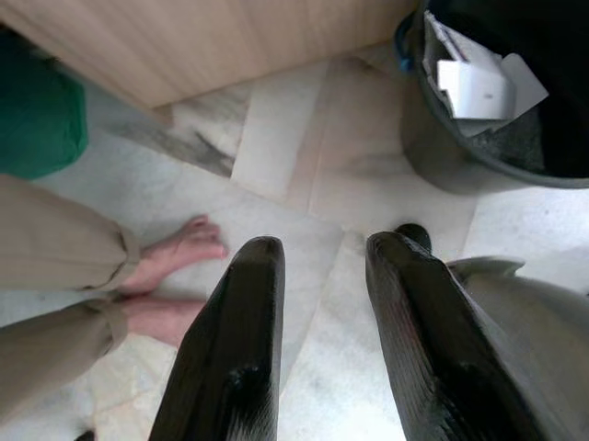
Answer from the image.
### Point [272, 96] — depth?
Options: 69 centimetres | 171 centimetres | 108 centimetres
69 centimetres

### Need depth of point [399, 175] from the camera.
Options: 32 centimetres | 65 centimetres | 46 centimetres | 23 centimetres
65 centimetres

### What is the distance between the camera and point [155, 197]?
Options: 35 centimetres | 8 centimetres | 71 centimetres | 17 centimetres
71 centimetres

### Are the camera and point [321, 126] separated by more than 90 centimetres?
Options: Yes | No
No

### Work out which of point [130, 56] and point [238, 137] is closer to the camera.
Options: point [130, 56] | point [238, 137]
point [130, 56]

### Measure point [155, 197] to point [399, 175], straight line.
Options: 46 centimetres | 92 centimetres
46 centimetres

### In this picture, how far from the camera is point [66, 347]?
Options: 85 centimetres | 48 centimetres
48 centimetres

